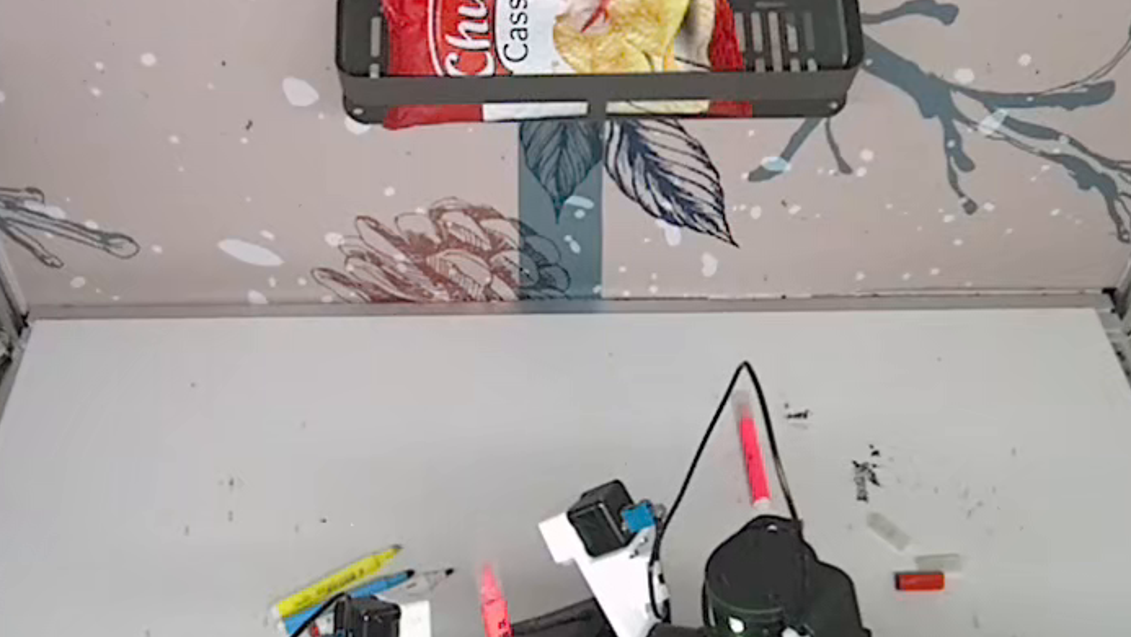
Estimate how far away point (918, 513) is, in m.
1.07
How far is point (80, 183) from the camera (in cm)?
116.1
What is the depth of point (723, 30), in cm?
90.3
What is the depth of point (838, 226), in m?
1.21
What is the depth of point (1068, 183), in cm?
117.4
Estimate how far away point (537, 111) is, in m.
0.92
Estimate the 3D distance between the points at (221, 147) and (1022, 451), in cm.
81.3
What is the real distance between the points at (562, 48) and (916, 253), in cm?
52.4
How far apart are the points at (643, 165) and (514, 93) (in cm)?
26.8
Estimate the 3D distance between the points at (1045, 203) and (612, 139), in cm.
44.2
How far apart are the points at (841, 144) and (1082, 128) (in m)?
0.22
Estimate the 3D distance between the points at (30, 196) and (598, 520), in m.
0.79
